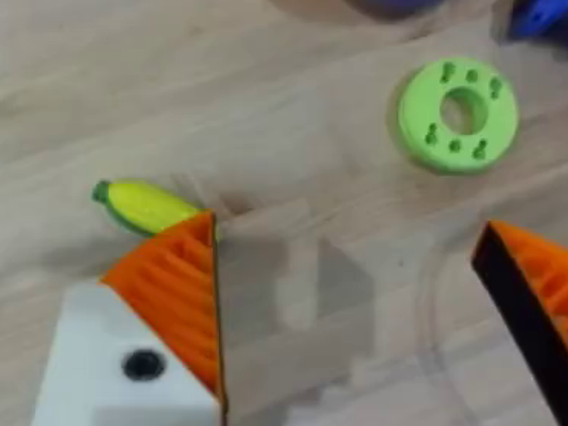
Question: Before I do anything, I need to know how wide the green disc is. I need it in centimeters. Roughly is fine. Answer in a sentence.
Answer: The estimated width of the green disc is 9 cm.

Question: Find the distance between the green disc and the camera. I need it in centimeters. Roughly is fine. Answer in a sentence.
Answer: The picture puts the green disc at a depth of 44 cm.

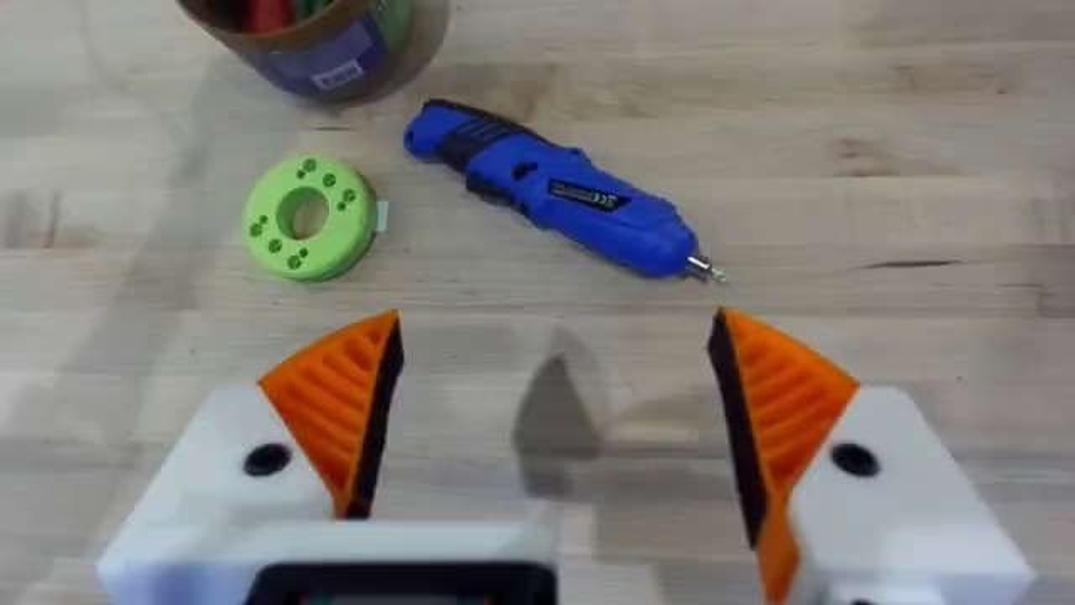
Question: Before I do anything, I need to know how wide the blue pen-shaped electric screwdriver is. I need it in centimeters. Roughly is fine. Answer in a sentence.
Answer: The estimated width of the blue pen-shaped electric screwdriver is 5 cm.

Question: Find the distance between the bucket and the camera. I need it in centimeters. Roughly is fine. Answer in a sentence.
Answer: The picture puts the bucket at a depth of 39 cm.

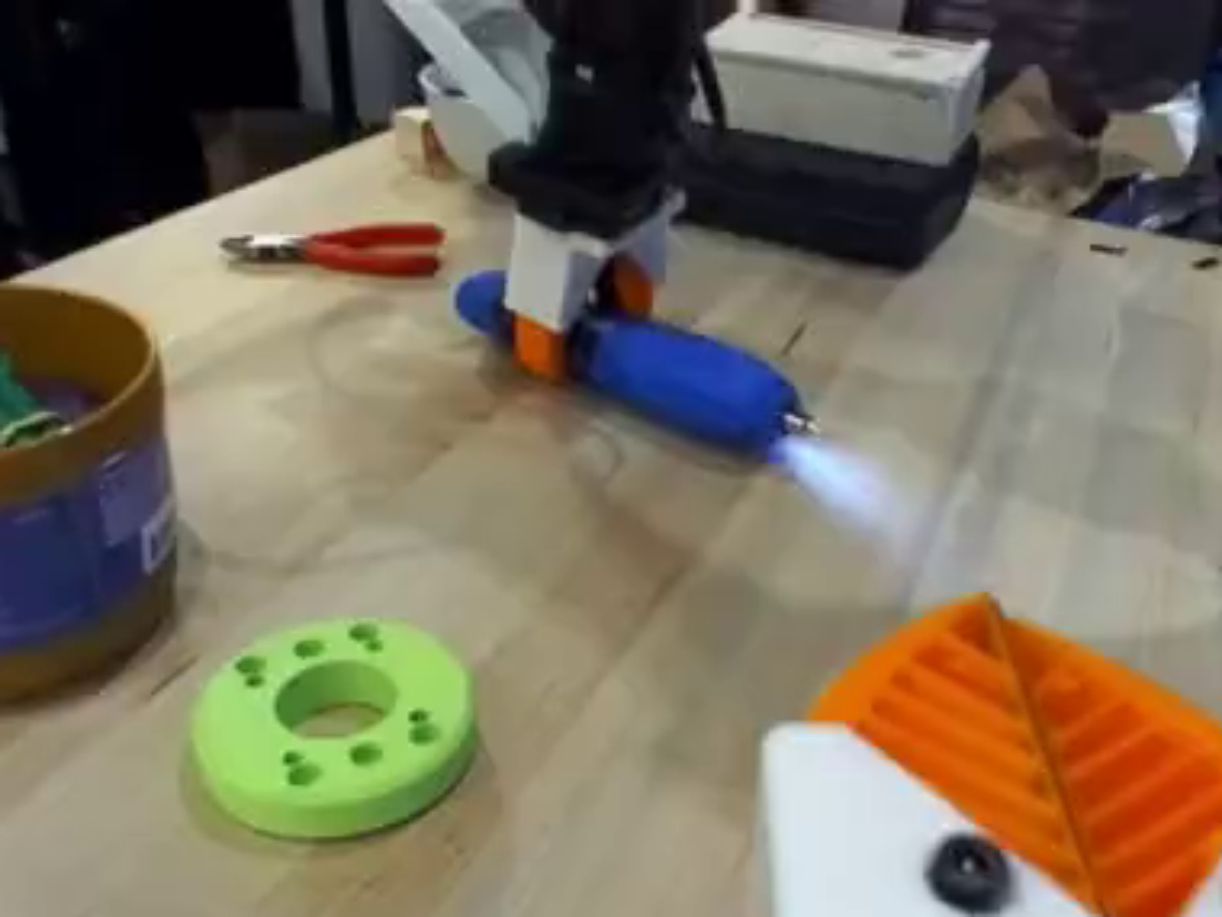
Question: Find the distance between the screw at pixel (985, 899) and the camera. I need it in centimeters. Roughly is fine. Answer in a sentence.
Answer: The picture puts the screw at pixel (985, 899) at a depth of 10 cm.

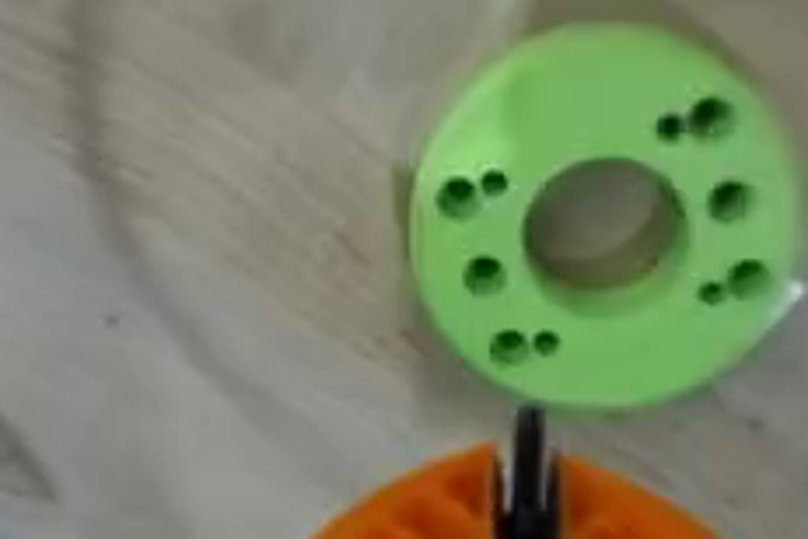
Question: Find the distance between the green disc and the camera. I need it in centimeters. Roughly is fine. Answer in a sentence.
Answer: The picture puts the green disc at a depth of 27 cm.

